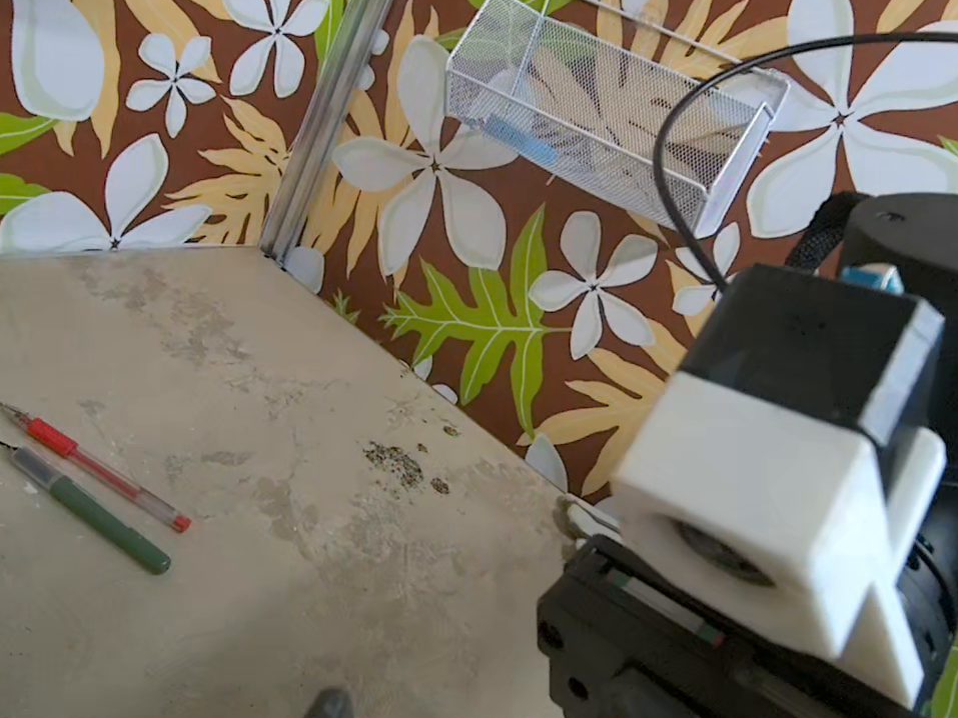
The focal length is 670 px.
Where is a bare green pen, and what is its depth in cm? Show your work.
Pixel: (43, 473)
Edges: (3, 442), (167, 570)
Size in the image = √((167 − 3)² + (570 − 442)²) = 208 px
True size ≈ 12.5 cm
Distance from the camera = focal length × true size / size in the image = 670 × 12.5 / 208 = 40.3 cm
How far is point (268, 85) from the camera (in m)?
0.740
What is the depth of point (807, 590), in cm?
8.5
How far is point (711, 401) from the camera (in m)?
0.097
